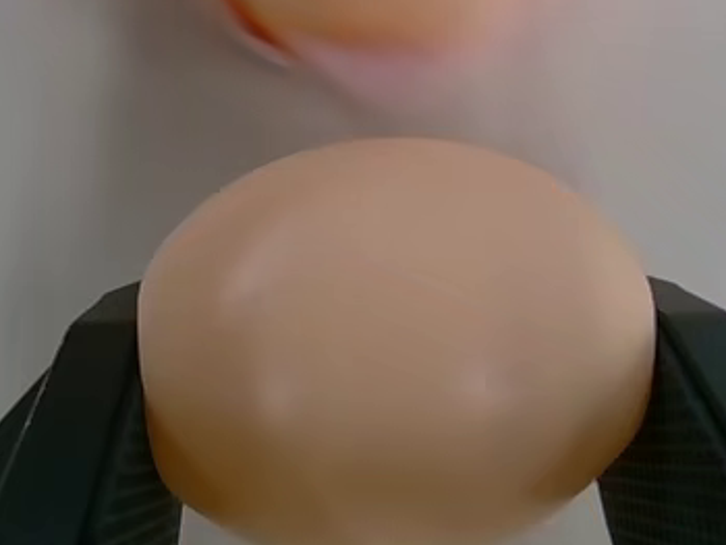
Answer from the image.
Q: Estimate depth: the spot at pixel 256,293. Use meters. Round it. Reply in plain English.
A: In this image, the depth of the spot at pixel 256,293 is roughly 0.07 meters.
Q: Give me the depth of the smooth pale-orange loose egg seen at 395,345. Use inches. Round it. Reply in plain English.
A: In this image, the depth of the smooth pale-orange loose egg seen at 395,345 is roughly 3 inches.
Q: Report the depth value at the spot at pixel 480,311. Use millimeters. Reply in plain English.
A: Seen from the camera, the spot at pixel 480,311 lies at a depth of 69 millimeters.
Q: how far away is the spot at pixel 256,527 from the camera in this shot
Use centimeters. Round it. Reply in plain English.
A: The z-distance from the camera to the spot at pixel 256,527 is 7 centimeters.
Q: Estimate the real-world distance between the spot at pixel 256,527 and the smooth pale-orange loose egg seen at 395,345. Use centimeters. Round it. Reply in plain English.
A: In the real scene, the spot at pixel 256,527 and the smooth pale-orange loose egg seen at 395,345 are separated by 2 centimeters, point to point.
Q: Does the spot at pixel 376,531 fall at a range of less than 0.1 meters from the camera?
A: Yep
